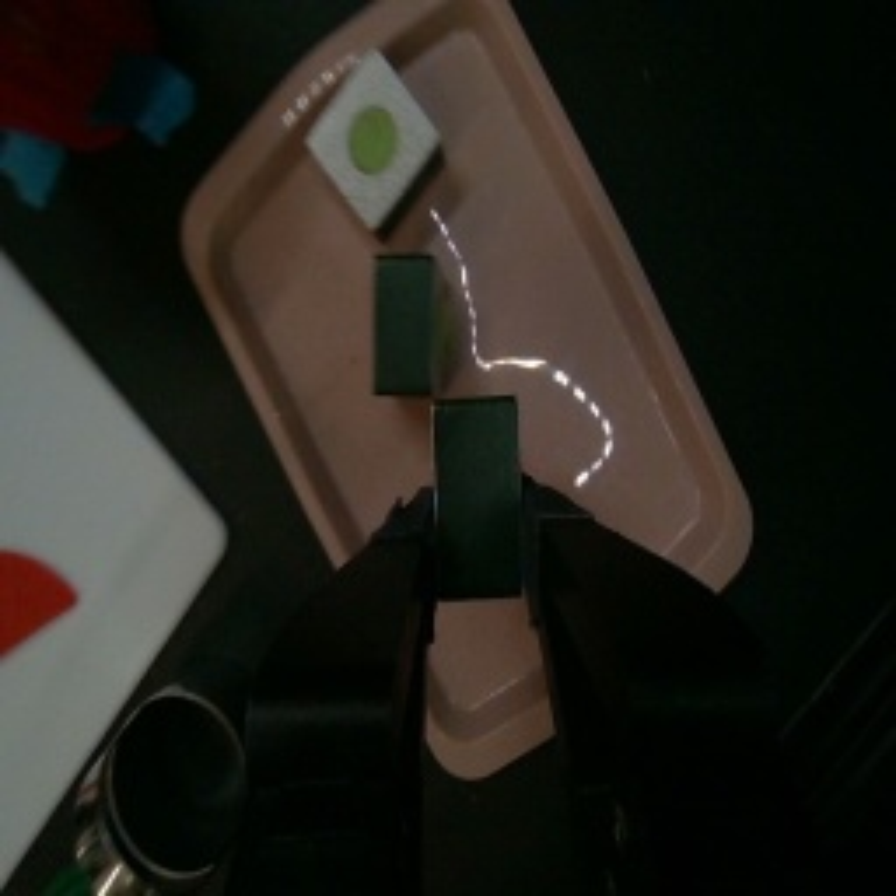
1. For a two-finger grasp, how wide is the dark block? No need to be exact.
0.02 m
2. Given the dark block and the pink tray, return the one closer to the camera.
the dark block
